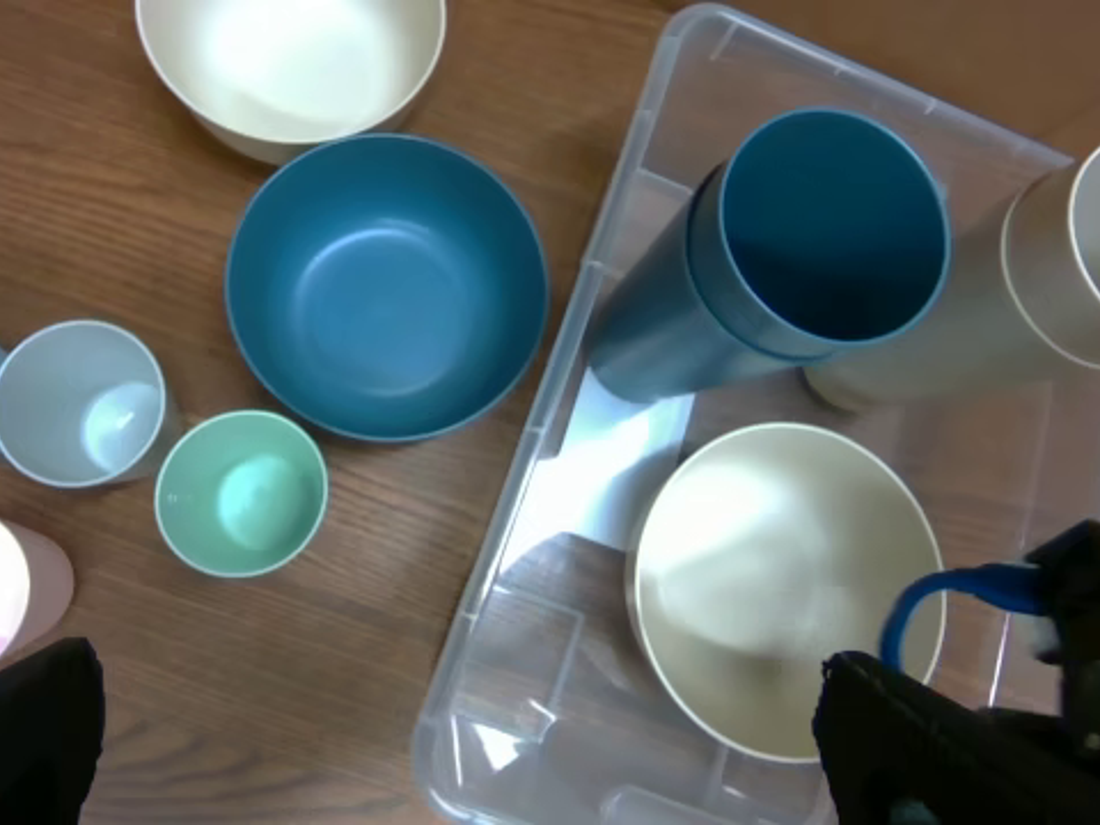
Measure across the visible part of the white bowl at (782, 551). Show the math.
Physical size ≈ 17.1 cm
Opposite edges: (683, 709), (855, 444)
Size in the image = √((855 − 683)² + (709 − 444)²) = 316 px
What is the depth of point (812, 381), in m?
0.47
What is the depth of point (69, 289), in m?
0.43
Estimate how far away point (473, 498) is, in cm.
43.8
